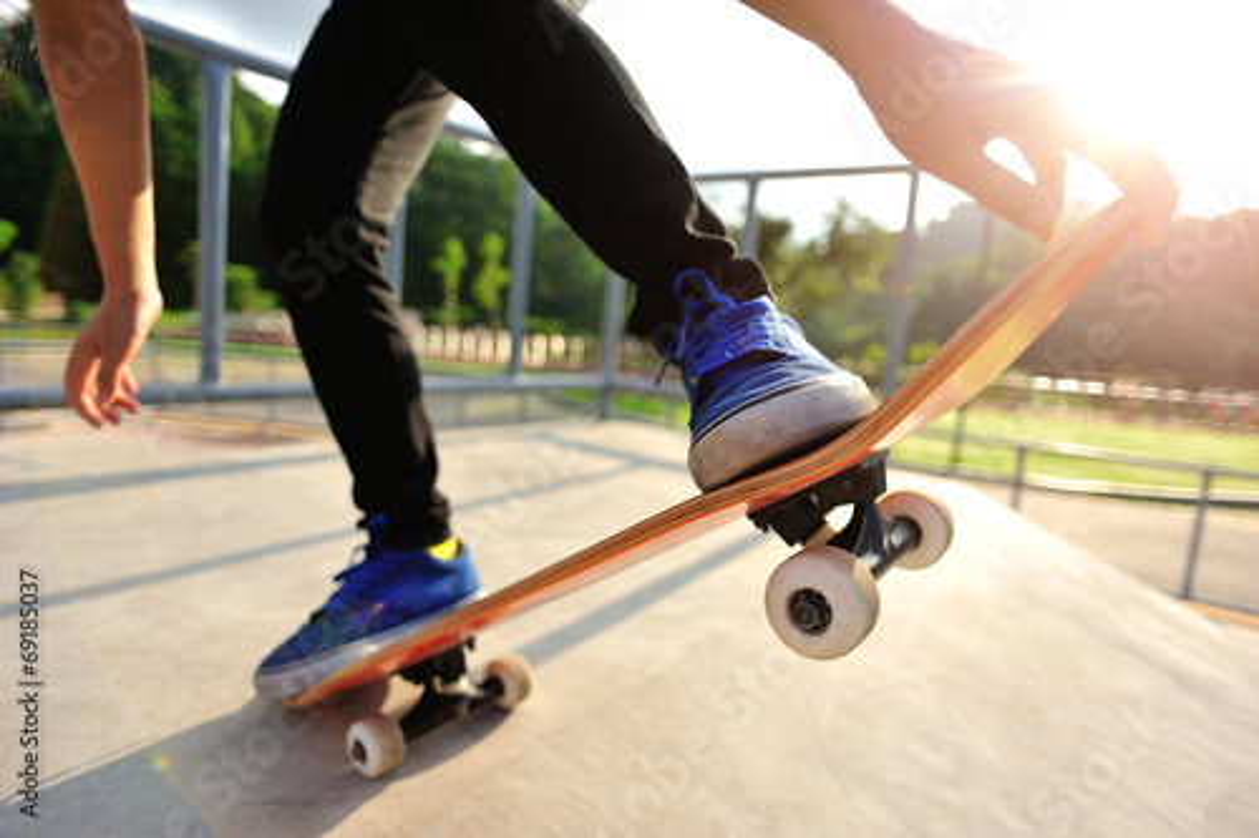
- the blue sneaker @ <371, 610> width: 0.090 m
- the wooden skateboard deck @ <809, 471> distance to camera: 0.596 m
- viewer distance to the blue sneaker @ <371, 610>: 0.872 m
